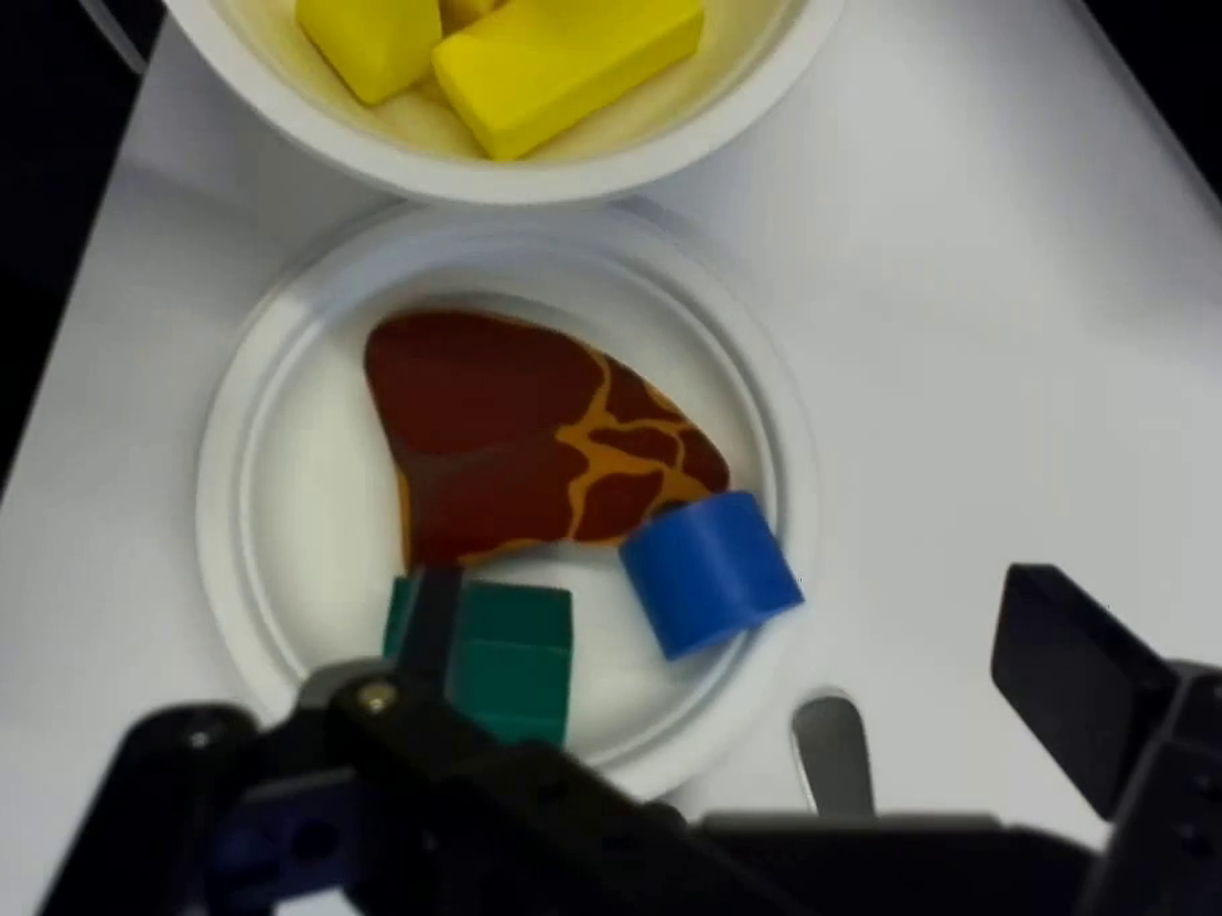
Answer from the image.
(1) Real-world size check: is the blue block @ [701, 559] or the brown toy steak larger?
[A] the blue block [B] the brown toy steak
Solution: [B]
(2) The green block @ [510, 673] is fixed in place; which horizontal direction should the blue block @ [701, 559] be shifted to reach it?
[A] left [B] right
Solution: [A]
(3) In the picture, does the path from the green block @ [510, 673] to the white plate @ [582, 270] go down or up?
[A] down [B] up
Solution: [B]
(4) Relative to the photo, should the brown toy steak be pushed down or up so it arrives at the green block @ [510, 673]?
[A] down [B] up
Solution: [A]
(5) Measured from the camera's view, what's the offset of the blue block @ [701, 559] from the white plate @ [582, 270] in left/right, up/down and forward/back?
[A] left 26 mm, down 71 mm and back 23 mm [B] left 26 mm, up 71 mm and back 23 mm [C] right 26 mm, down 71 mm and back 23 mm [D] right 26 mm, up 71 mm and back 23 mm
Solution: [C]
